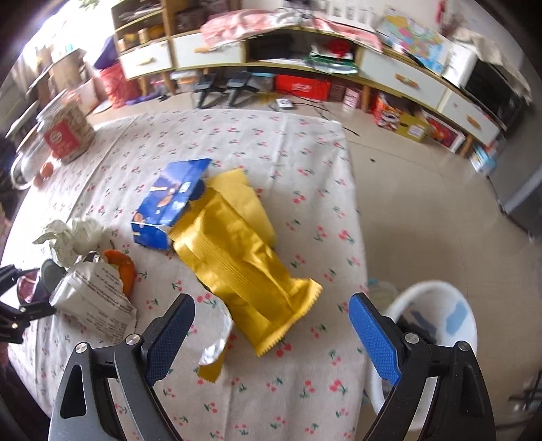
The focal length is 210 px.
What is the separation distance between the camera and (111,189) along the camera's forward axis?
0.23 metres

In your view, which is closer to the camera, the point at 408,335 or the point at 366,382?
the point at 408,335

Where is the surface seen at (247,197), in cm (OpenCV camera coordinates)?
(-2.2, -3.7, 18.5)

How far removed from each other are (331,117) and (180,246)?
0.96 m

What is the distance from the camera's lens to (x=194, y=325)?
164 millimetres

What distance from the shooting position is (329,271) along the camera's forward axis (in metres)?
0.19

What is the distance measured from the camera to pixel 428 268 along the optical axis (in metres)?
0.53

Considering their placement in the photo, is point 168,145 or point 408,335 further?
point 168,145

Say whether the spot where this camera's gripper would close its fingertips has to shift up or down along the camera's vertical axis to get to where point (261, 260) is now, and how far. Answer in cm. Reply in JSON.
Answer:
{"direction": "up", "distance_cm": 2.1}

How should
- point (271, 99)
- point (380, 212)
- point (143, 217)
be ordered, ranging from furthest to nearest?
point (271, 99) > point (380, 212) > point (143, 217)

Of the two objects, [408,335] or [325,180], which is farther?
[325,180]

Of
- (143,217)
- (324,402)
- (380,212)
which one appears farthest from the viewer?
(380,212)

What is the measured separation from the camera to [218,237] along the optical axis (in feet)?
0.50

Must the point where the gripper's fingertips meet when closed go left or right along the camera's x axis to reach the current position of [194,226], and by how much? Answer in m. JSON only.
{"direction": "left", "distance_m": 0.061}

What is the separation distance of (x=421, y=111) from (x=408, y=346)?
4.242 feet

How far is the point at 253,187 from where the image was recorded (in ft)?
0.75

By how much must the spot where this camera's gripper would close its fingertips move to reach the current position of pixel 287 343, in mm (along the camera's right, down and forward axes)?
(12, 52, 32)

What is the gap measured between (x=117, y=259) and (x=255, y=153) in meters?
0.20

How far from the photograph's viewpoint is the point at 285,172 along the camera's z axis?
238 millimetres

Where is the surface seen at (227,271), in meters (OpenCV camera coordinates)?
(-0.032, 0.023, 0.146)

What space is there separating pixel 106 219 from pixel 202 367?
216 mm

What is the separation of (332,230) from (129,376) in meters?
0.21

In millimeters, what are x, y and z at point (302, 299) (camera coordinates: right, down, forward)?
(22, 45, 151)

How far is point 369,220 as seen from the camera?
597 mm

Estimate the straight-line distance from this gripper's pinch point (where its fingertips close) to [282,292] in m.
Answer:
0.02

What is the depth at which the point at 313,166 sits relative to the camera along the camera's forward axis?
0.25 metres

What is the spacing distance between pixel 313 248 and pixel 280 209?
0.05 meters
